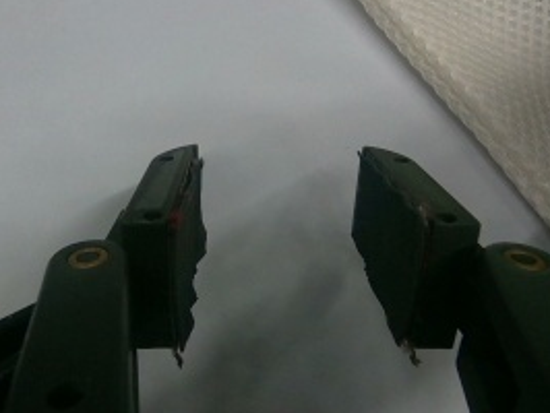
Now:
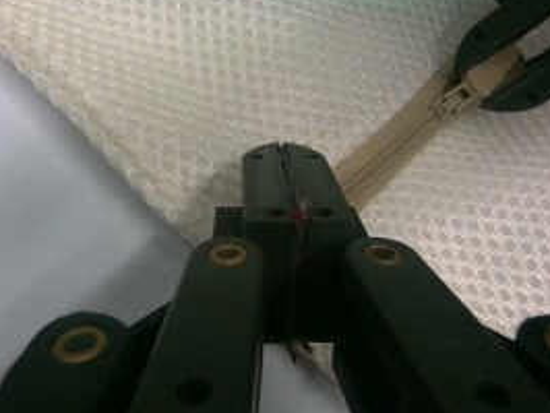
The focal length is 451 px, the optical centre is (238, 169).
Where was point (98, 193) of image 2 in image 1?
[484, 188]
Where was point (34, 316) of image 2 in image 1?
hidden
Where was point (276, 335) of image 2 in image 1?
on the gripper
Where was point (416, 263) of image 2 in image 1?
on the gripper
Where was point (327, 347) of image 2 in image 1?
on the gripper
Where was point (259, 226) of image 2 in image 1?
on the gripper
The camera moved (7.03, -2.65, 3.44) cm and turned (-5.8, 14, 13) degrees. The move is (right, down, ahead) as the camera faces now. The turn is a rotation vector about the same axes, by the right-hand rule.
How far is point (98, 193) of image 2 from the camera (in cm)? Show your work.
Match in image 1: (484, 188)
Lens distortion: small
With the camera's turn undone = (484, 188) rotated by (5.8, -14, -13) degrees = (351, 104)
Shift in x = 351 - 98 = 253 px
Pixels from centre = 351 - 238 = 113 px
Depth = (focal length · move right - pixels from centre · move ahead) / shift = (451 · 7.03 - 113 · 3.44) / 253 = (3170.53 - 388.72) / 253 = 2781.81 / 253 = 11.0 cm
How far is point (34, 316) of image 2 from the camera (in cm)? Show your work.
Match in image 1: hidden, so can't triangulate
Depth by eye ≈ 9.6 cm
